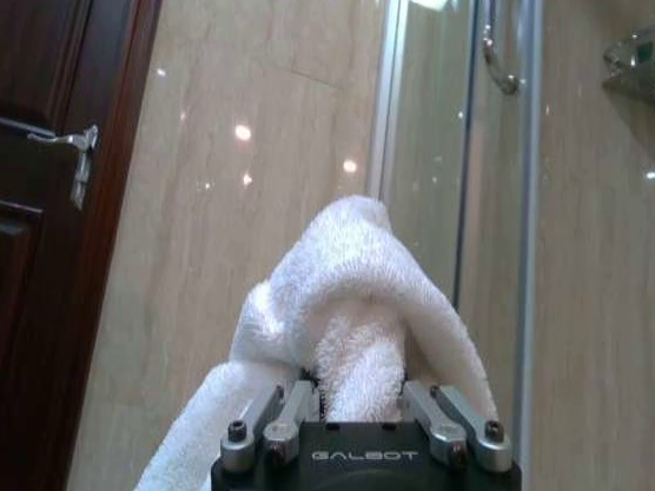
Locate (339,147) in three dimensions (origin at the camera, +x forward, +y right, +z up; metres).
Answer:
(0.908, 0.030, 0.175)

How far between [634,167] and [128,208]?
4.469 feet

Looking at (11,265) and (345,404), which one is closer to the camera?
(345,404)

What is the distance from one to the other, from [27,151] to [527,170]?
1.001 meters

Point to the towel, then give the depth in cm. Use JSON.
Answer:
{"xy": [346, 307], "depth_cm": 18.2}

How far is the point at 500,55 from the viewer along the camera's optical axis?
1.631 ft

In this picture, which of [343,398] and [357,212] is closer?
[343,398]

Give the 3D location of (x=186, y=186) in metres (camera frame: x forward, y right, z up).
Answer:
(0.820, -0.302, 0.095)

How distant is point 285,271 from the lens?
8.25 inches

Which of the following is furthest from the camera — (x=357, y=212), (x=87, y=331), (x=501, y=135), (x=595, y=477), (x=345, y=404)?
(x=595, y=477)

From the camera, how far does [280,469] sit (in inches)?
4.78

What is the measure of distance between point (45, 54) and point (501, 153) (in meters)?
0.999

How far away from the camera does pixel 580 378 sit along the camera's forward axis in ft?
3.134

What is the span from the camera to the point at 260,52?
89.9cm

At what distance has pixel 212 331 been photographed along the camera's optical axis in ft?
2.590

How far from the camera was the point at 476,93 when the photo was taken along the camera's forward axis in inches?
20.58

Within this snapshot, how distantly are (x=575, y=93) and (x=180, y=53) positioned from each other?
3.535 feet

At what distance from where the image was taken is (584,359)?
967 mm
